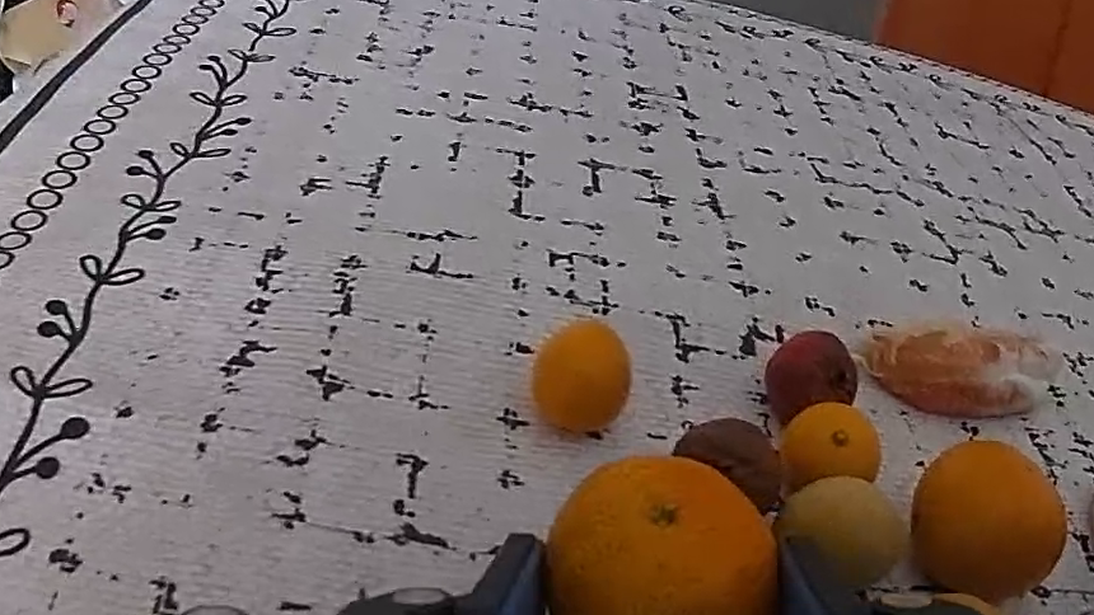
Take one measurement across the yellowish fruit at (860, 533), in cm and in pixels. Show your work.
Actual size ≈ 2.6 cm
Opposite edges: (799, 490), (901, 562)
Apparent size = √((901 − 799)² + (562 − 490)²) = 125 px
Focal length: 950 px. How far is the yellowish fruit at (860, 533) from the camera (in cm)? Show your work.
Depth = focal length × actual size / apparent size = 950 × 2.6 / 125 = 19.8 cm
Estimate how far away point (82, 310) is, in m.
0.189
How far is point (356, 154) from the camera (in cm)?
27.3
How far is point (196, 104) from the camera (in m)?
0.272
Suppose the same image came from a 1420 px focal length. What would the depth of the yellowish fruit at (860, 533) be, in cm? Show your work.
Depth = focal length × actual size / apparent size = 1420 × 2.6 / 125 = 29.5 cm
